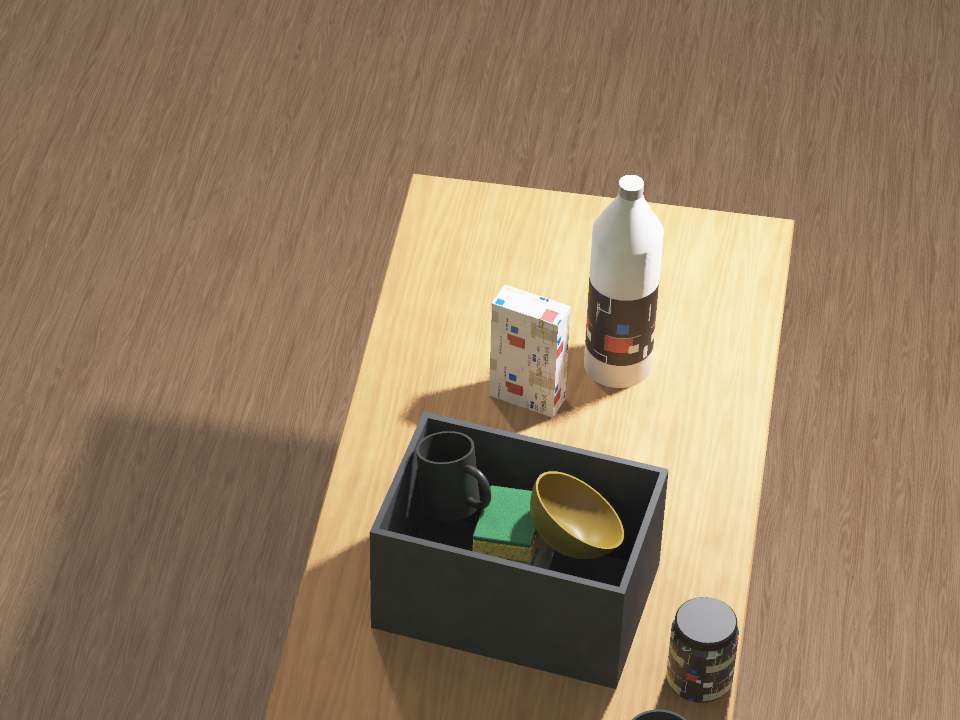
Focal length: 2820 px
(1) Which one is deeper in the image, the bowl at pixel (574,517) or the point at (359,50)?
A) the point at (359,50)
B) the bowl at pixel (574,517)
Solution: A
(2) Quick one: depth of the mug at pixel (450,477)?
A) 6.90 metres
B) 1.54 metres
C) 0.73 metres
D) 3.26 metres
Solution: D
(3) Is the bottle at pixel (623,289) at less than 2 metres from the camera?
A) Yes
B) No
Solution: B
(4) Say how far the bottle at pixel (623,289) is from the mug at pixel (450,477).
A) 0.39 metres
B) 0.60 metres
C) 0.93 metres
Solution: A
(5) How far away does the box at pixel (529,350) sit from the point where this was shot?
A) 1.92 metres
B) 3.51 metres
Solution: B
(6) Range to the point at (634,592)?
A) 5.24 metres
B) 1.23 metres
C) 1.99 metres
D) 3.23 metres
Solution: D
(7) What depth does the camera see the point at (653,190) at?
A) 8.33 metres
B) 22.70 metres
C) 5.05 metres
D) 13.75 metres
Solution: C
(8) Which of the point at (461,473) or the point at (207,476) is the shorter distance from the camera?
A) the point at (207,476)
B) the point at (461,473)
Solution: B
